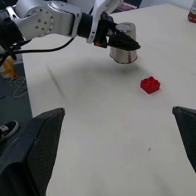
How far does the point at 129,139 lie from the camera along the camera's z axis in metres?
0.266

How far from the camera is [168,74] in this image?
383mm

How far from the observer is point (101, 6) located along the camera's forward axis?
0.973 ft

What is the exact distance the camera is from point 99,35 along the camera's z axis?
13.34 inches

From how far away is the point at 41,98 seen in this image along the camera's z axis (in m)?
0.356

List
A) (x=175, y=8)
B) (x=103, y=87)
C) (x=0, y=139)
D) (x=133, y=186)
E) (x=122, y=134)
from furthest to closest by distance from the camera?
(x=0, y=139) → (x=175, y=8) → (x=103, y=87) → (x=122, y=134) → (x=133, y=186)

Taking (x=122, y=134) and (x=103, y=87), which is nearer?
(x=122, y=134)

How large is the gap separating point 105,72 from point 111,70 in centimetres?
1.4

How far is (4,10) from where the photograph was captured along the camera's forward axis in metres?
0.282

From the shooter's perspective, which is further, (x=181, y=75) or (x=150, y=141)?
(x=181, y=75)

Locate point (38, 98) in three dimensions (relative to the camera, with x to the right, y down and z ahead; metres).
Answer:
(-0.129, 0.000, 0.356)

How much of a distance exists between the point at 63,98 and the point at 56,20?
155mm

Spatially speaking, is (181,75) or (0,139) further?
(0,139)

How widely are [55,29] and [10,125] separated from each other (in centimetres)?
98.9

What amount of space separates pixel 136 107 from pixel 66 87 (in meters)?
0.165

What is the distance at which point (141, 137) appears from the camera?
0.870 feet

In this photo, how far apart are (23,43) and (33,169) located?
0.308 meters

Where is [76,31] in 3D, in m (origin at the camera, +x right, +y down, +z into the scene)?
(-0.044, -0.138, 0.336)

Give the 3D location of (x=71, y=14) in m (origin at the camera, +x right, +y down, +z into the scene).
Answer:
(-0.051, -0.162, 0.309)

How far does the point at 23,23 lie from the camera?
0.927 ft

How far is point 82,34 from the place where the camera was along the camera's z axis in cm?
33.9

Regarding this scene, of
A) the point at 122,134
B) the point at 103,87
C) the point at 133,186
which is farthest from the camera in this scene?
the point at 103,87

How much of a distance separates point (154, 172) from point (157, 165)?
0.040ft
